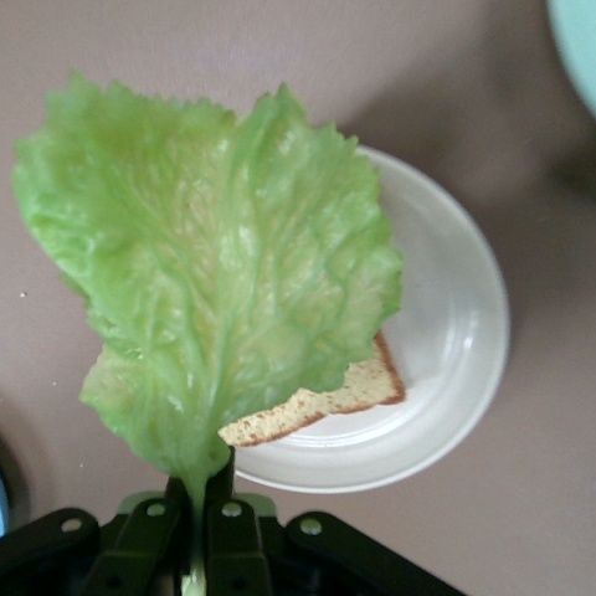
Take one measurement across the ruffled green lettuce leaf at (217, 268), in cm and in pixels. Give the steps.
Real size ≈ 10.5 cm
Endpoints: (62, 91), (325, 391)
Size in the image = sqrt((325 - 62)^2 + (391 - 91)^2) = 399 px
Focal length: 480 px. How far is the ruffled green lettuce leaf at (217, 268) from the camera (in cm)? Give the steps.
Distance from the camera = focal length * real size / size in the image = 480 * 10.5 / 399 = 12.6 cm
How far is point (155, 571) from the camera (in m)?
0.09
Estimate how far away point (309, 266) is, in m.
0.13
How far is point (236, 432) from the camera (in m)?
0.27
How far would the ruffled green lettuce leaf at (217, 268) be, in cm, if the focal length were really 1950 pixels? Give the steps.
Distance from the camera = focal length * real size / size in the image = 1950 * 10.5 / 399 = 51.3 cm
